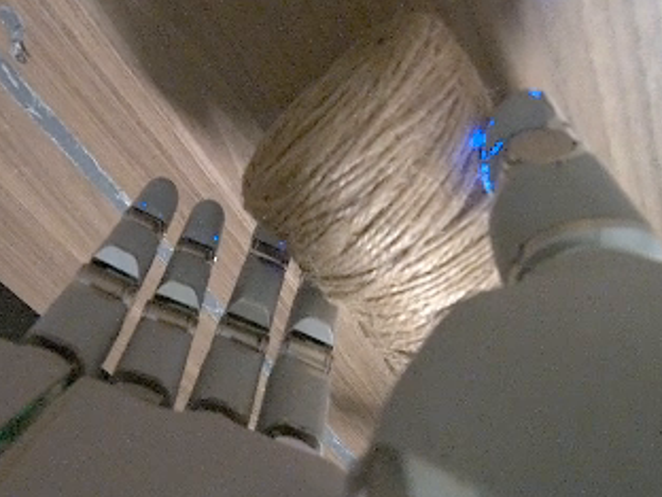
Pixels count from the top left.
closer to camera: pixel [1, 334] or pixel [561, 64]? pixel [561, 64]
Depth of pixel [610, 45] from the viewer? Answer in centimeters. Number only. 15
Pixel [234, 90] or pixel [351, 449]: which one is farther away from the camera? pixel [351, 449]
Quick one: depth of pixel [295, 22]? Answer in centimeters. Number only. 16
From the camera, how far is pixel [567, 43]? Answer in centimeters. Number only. 15
